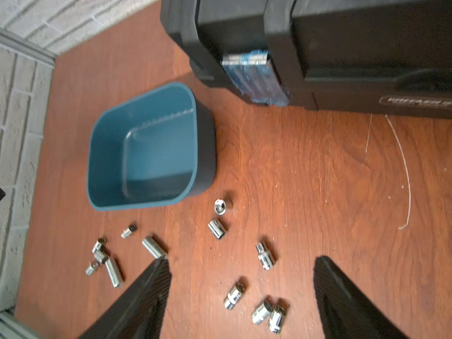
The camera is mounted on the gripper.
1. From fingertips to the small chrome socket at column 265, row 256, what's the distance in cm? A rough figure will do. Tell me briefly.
About 18 cm straight-line.
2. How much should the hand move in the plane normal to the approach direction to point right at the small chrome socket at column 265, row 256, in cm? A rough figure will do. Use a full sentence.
The gripper should go 2 cm to the right and 13 cm down.
